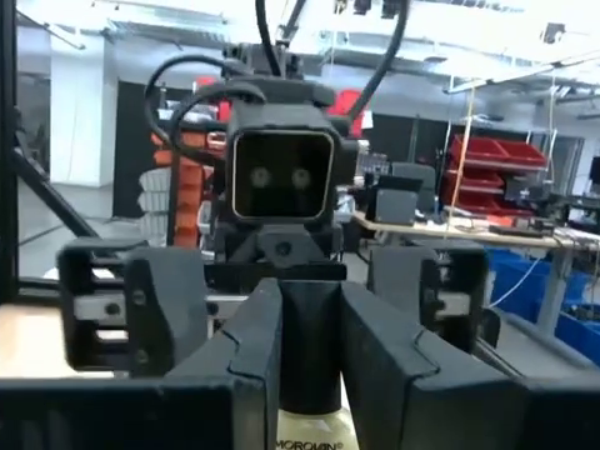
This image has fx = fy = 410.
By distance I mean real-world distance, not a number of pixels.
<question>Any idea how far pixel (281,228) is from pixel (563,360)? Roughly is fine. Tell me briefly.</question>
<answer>Just about 310 cm.</answer>
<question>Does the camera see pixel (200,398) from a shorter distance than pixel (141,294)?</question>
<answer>Yes</answer>
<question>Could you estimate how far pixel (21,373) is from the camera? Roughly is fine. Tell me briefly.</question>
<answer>Somewhere near 42 cm.</answer>
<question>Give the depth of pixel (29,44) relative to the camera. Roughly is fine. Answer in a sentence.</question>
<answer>It's 455 cm away.</answer>
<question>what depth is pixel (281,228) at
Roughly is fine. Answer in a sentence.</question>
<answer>Its depth is about 19 cm.</answer>
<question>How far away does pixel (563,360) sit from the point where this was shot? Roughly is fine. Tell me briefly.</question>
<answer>About 267 cm from the camera.</answer>
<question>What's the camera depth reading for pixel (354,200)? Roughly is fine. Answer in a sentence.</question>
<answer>The depth is 239 cm.</answer>
